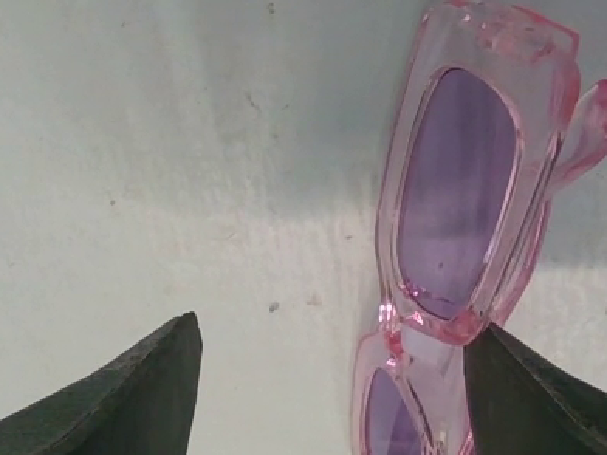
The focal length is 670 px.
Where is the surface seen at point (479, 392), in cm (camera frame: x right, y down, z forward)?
(3.5, 3.3, 13.0)

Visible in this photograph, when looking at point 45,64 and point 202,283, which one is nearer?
point 45,64

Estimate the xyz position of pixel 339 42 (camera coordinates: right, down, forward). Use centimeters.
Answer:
(0.8, -3.9, 14.4)

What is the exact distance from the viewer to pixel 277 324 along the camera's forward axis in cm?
18.9

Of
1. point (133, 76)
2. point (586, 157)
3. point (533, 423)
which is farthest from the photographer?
point (133, 76)

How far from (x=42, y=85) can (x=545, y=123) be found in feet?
0.394

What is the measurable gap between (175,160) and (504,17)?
85mm

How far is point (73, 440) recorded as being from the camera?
0.265 ft

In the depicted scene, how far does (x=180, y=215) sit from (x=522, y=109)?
0.091 meters

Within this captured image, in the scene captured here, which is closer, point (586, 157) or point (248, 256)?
point (586, 157)

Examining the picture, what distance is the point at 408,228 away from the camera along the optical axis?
159 millimetres

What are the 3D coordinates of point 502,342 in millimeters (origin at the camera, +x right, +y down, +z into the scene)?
(37, 21, 121)

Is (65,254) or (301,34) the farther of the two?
(65,254)

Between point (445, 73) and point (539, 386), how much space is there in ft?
0.229

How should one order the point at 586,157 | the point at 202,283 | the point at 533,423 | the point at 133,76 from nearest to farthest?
the point at 533,423 < the point at 586,157 < the point at 133,76 < the point at 202,283

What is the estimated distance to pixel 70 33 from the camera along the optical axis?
0.526ft

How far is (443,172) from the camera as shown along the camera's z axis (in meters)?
0.150

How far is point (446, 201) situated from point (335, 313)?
0.156ft

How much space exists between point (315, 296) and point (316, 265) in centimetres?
1.0

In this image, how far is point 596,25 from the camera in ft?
0.420

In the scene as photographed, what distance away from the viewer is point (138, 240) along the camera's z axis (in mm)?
187

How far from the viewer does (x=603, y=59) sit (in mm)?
130

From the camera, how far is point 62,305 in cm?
20.8
